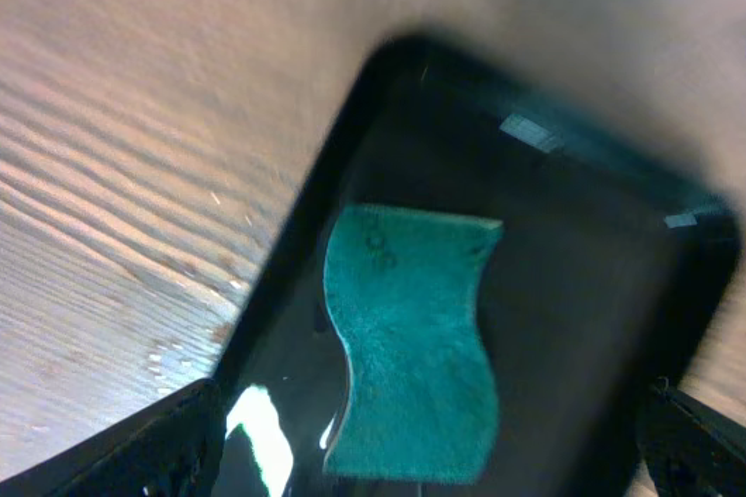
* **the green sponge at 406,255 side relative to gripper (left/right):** left
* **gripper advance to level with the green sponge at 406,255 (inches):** 4.0
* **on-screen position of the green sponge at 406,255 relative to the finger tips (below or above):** above
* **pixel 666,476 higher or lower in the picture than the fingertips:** lower
